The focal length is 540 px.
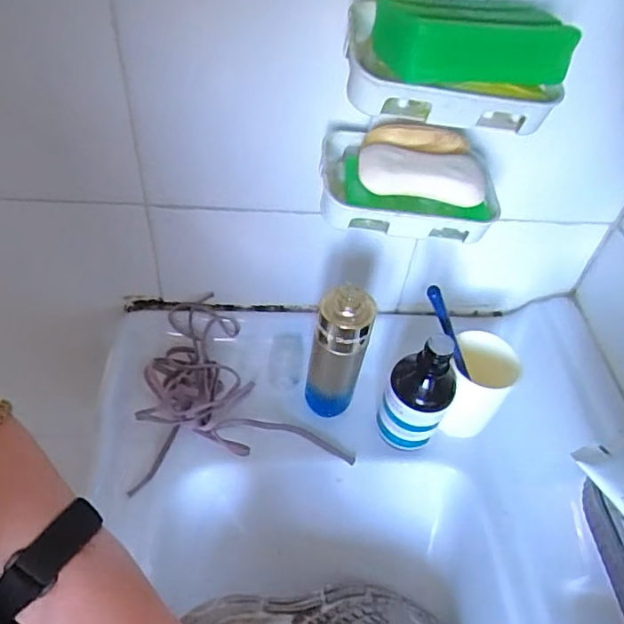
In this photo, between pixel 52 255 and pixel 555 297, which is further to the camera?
pixel 555 297

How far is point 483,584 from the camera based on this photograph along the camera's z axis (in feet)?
1.65

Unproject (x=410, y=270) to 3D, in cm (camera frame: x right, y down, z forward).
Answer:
(9.9, -4.2, 54.7)

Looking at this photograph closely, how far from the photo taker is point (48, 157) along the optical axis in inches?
17.66

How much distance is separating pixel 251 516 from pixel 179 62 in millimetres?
387

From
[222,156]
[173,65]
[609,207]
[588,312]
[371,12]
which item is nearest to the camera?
[371,12]

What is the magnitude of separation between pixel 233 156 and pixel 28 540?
0.30 m

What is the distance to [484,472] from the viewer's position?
523 millimetres

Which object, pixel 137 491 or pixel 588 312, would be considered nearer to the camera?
pixel 137 491

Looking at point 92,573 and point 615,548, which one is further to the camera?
point 615,548

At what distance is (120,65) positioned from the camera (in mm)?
386

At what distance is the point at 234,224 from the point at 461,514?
344 millimetres

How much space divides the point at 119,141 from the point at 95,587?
32.1cm

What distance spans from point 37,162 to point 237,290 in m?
0.21

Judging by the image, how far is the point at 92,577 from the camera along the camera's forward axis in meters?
0.30

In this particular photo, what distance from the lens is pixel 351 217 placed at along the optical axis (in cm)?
37.2

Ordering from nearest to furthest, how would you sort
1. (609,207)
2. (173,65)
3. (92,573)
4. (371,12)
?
(92,573)
(371,12)
(173,65)
(609,207)

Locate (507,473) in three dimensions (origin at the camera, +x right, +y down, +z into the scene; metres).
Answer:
(0.187, 0.154, 0.520)

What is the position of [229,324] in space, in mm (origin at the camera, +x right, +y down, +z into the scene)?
(-86, 13, 566)

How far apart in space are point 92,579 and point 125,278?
1.004 feet

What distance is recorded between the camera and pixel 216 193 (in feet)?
1.54

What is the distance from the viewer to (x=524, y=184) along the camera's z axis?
47.6 centimetres

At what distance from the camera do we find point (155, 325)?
0.56 meters
